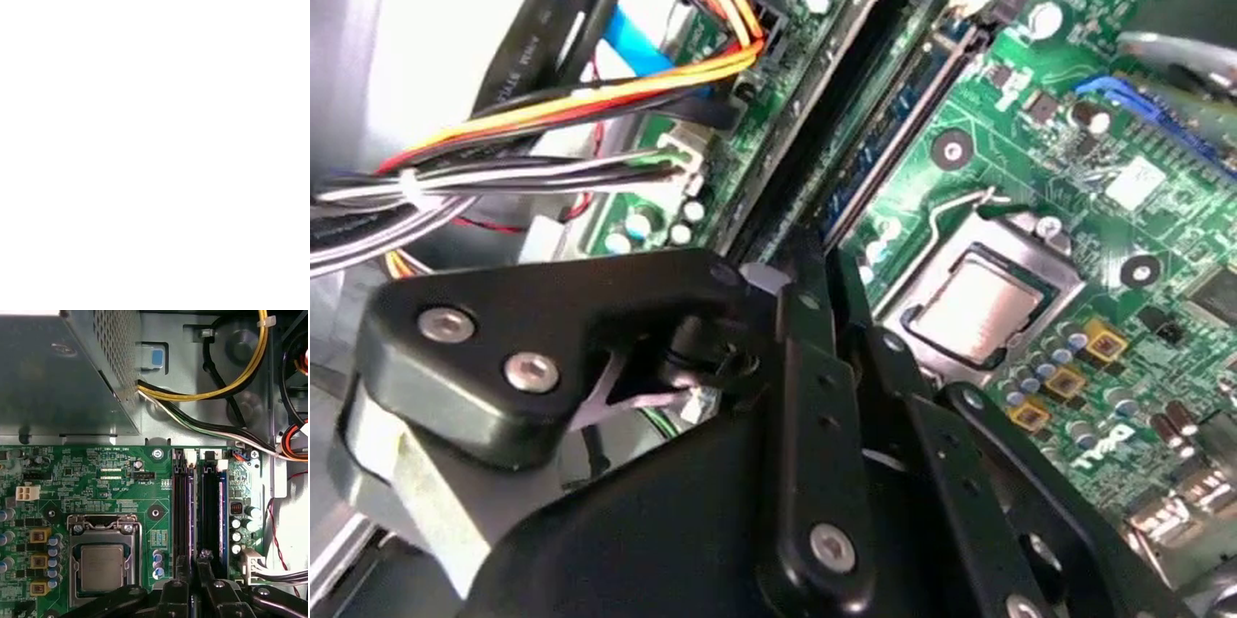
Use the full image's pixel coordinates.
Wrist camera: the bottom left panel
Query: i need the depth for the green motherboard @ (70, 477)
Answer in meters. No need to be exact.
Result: 0.19m from the camera.
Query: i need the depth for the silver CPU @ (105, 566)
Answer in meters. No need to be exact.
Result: 0.18m from the camera.
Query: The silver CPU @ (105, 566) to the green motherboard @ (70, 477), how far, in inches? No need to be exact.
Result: My estimate is 3in.
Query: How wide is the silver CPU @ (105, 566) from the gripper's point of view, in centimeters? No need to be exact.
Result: 3cm wide.
